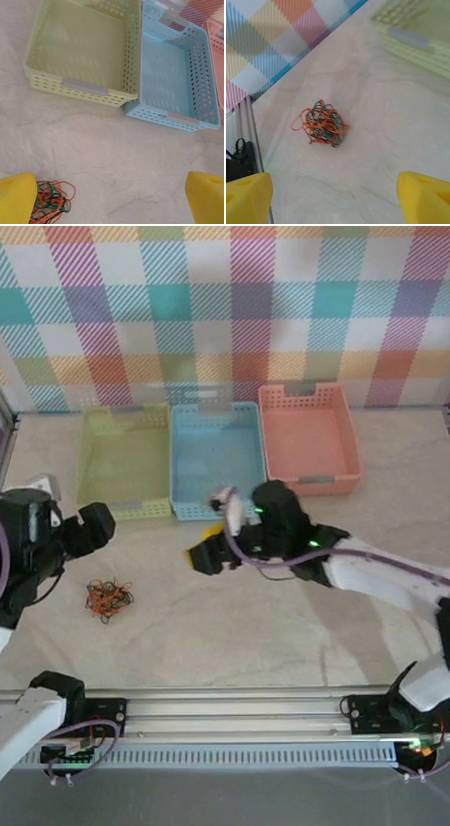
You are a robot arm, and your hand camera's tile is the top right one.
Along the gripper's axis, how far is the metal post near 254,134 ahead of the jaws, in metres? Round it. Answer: around 0.34 m
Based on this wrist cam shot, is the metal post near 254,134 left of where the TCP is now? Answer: yep
